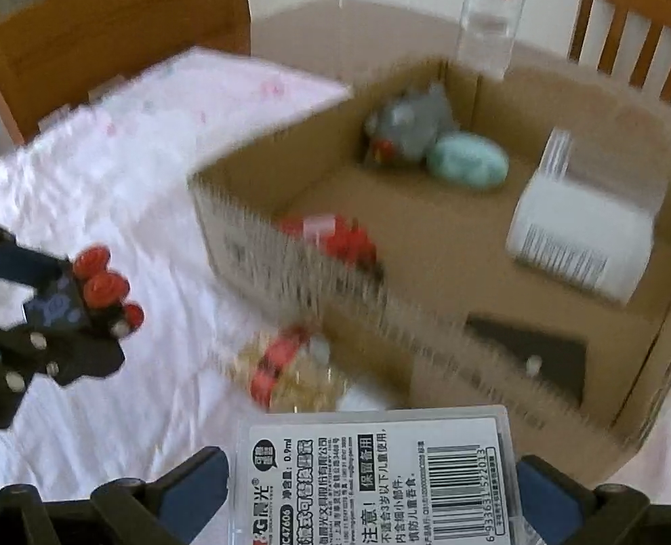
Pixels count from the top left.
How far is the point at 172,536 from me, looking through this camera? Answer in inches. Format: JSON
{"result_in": 2.7}
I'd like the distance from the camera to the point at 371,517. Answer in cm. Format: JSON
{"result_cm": 11.7}
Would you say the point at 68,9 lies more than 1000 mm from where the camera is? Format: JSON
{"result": false}
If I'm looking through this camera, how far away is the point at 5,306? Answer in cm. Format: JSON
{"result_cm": 30.0}
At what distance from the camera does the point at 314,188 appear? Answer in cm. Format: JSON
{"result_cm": 34.5}
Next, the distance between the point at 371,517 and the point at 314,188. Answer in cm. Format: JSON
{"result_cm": 25.9}
